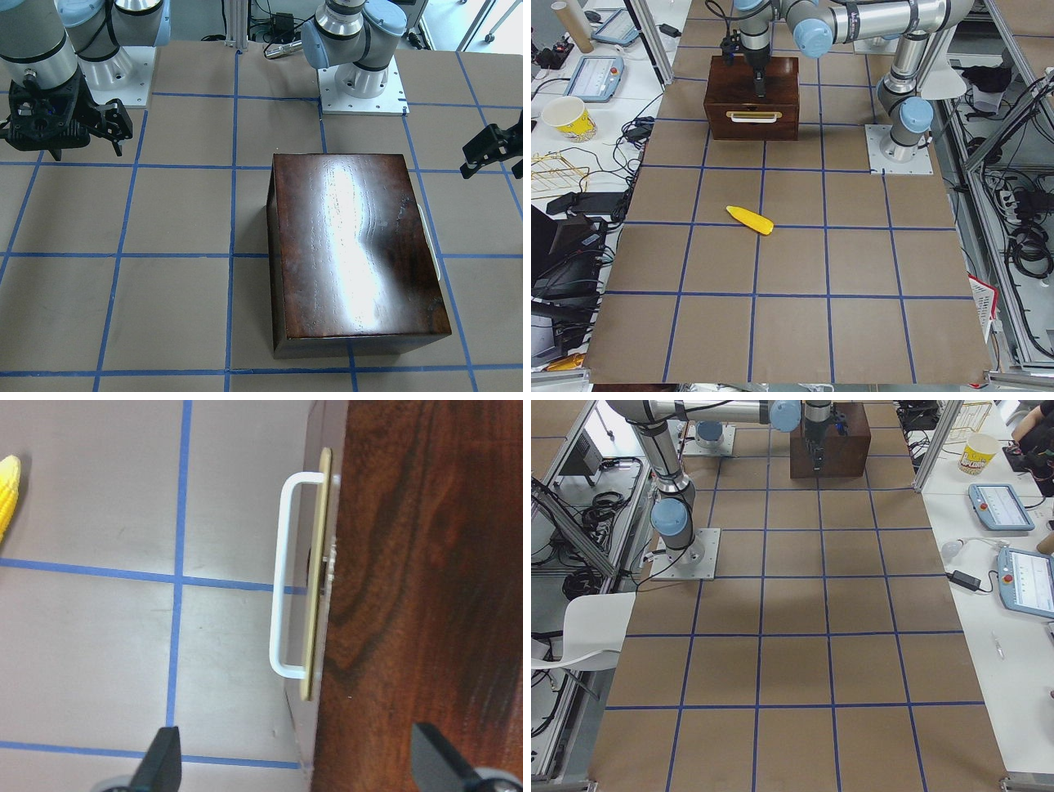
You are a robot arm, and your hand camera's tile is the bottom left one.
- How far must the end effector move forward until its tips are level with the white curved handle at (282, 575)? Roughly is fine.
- 158 mm from the fingertips.
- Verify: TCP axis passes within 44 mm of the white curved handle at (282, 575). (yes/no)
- No.
